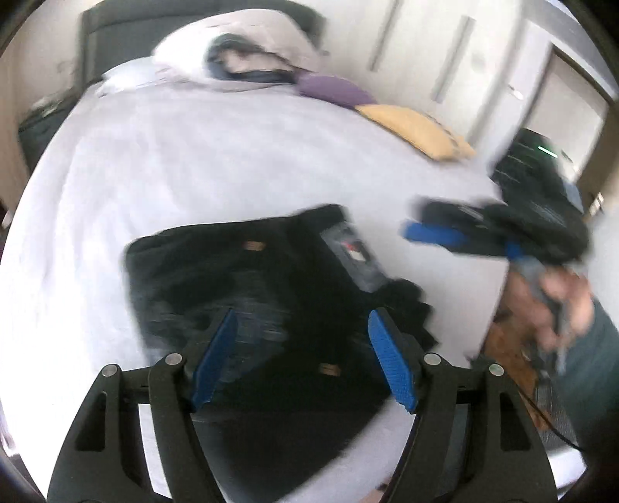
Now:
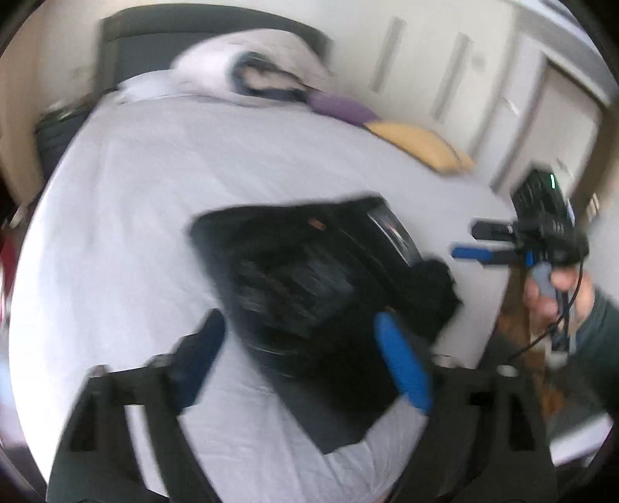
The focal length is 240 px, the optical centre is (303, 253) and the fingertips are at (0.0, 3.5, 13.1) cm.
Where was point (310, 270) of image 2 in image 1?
[236, 306]
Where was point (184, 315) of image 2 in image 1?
[119, 357]
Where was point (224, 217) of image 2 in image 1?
[151, 245]
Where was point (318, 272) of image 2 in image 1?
[245, 308]
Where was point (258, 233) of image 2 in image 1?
[179, 263]
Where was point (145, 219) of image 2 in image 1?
[94, 245]
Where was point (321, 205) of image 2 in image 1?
[269, 219]
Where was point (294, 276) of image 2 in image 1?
[213, 314]
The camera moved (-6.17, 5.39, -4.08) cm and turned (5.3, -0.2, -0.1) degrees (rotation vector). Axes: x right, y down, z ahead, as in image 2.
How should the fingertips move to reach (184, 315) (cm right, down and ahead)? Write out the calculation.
Match in image 1: (119, 357)
Lens distortion: too large to triangulate
Depth ≈ 19.4 cm
Right of the camera ≈ -10.9 cm
Down from the camera ≈ 5.6 cm
Offset = (right, down, depth) − fingertips = (-10.9, 5.6, 19.4) − (0.0, 3.5, 13.1) = (-10.9, 2.1, 6.3) cm
Is that point where the fingertips would close? no
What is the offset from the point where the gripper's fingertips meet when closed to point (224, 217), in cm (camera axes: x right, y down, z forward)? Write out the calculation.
Match in image 1: (151, 245)
Lens distortion: too large to triangulate
Depth ≈ 23.7 cm
Right of the camera ≈ -8.3 cm
Down from the camera ≈ -3.8 cm
Offset = (right, down, depth) − fingertips = (-8.3, -3.8, 23.7) − (0.0, 3.5, 13.1) = (-8.3, -7.3, 10.6) cm
Is that point where the fingertips would close? no
